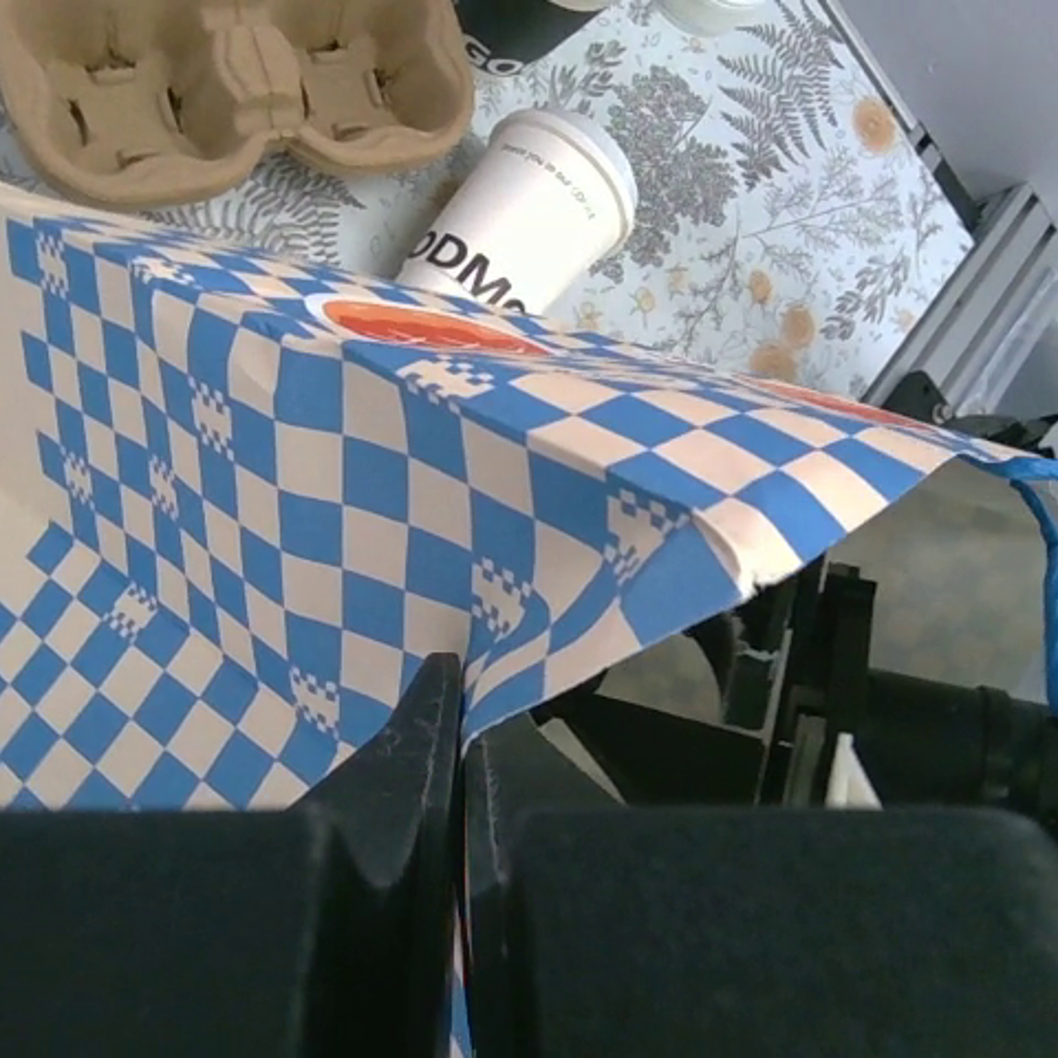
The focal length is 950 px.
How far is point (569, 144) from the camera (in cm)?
45.8
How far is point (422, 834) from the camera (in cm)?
7.7
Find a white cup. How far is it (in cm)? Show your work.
Location: (532, 221)
Edges: (467, 181), (589, 264)
Apparent size = sqrt((589 - 467)**2 + (264 - 181)**2) = 148 px
Actual size ~ 7.3 cm
Distance = focal length * actual size / apparent size = 950 * 7.3 / 148 = 46.9 cm
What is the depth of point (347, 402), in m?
0.175
